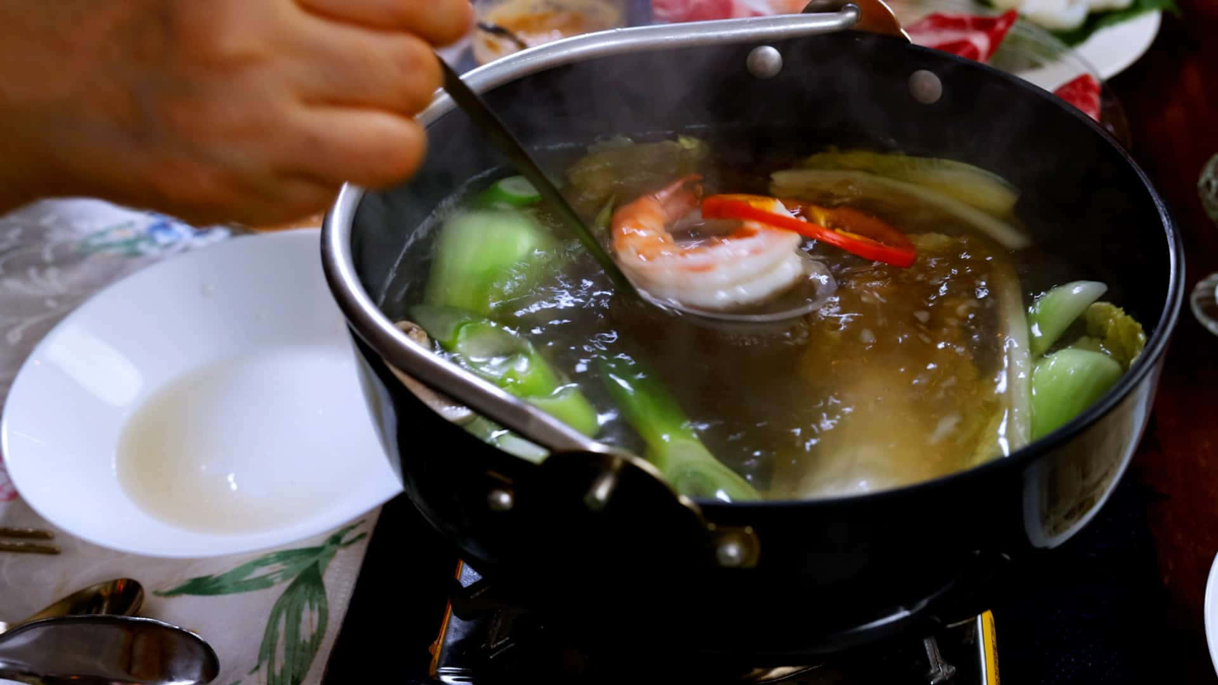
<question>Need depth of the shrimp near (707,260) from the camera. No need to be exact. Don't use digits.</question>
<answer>thirty-eight centimetres</answer>
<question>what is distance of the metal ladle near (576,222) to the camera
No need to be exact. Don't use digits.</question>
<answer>thirty-five centimetres</answer>
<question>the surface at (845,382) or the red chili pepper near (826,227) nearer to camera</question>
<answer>the surface at (845,382)</answer>
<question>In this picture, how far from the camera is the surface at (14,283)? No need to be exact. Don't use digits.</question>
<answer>fifty-four centimetres</answer>
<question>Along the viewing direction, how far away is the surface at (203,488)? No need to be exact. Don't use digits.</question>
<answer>forty-three centimetres</answer>
